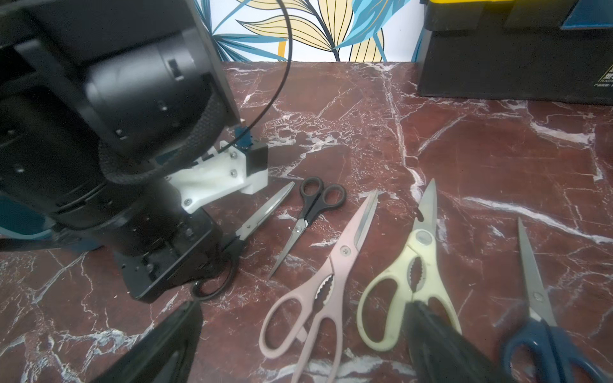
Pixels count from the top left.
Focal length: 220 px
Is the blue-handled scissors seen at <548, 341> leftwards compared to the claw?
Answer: Nope
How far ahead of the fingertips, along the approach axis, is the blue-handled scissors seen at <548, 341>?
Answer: 4.0 centimeters
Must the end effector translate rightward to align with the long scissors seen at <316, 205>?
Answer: Yep
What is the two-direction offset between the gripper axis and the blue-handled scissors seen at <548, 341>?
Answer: Right by 19.2 centimeters and down by 8.6 centimeters
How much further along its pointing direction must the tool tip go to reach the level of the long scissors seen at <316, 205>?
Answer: 17.6 centimeters
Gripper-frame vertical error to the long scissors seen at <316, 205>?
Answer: Down by 5.3 centimeters
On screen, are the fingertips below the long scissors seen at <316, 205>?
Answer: Yep
